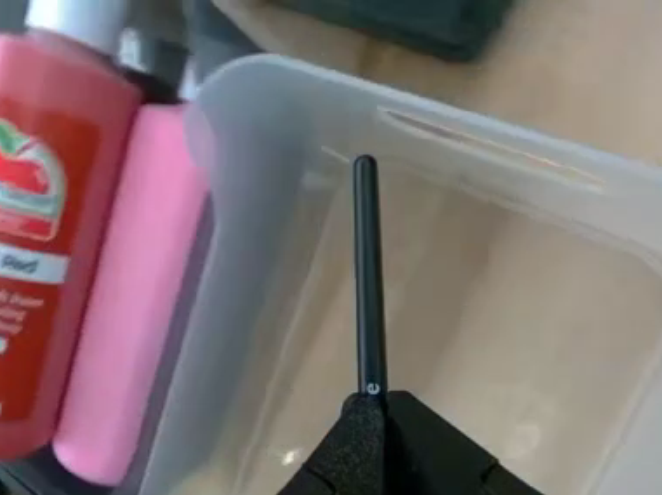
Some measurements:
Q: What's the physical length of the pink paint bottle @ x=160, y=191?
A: 13.1 centimeters
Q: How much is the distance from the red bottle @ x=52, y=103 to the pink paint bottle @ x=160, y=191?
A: 3.9 centimeters
